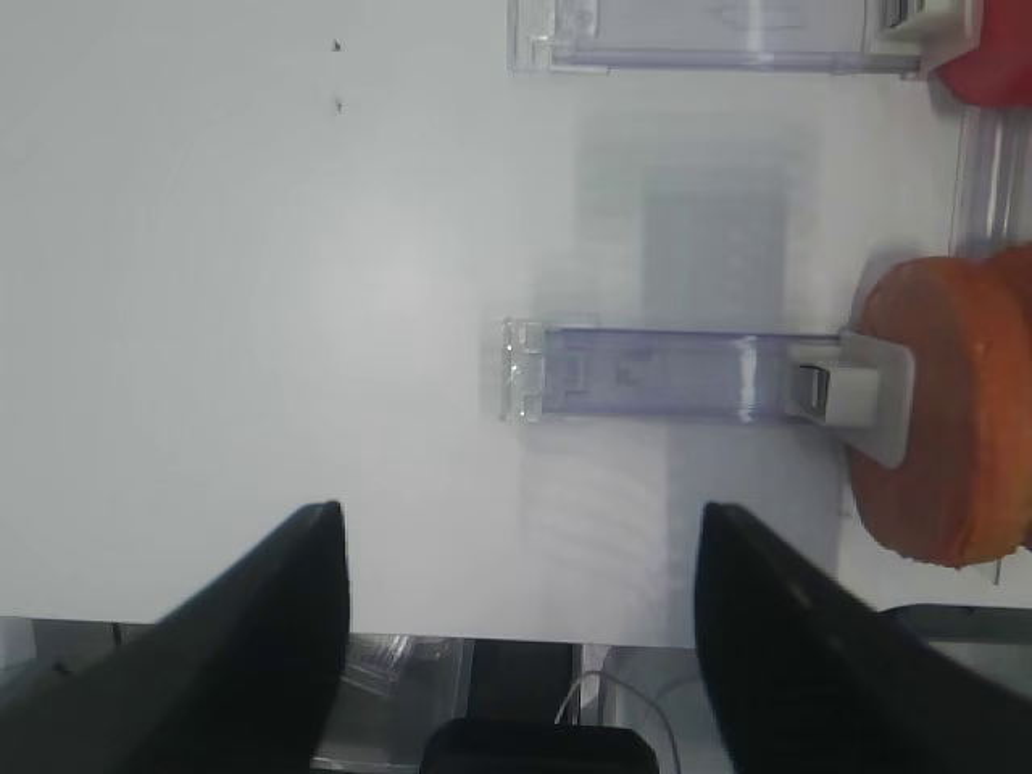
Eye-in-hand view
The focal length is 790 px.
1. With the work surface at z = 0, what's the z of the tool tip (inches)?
The tips are 7 in up.
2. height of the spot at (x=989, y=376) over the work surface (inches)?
Its height is 4 in.
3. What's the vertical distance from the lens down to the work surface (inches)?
The camera is at 12 in.
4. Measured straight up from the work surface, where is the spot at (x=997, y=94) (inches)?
It's 2 in up.
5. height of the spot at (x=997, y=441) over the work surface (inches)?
It's 4 in up.
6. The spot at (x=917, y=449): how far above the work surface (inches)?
Its height is 3 in.
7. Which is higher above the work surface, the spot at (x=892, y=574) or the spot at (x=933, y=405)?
It's the spot at (x=933, y=405).
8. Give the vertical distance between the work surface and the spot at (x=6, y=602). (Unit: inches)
Its height is 0 in.
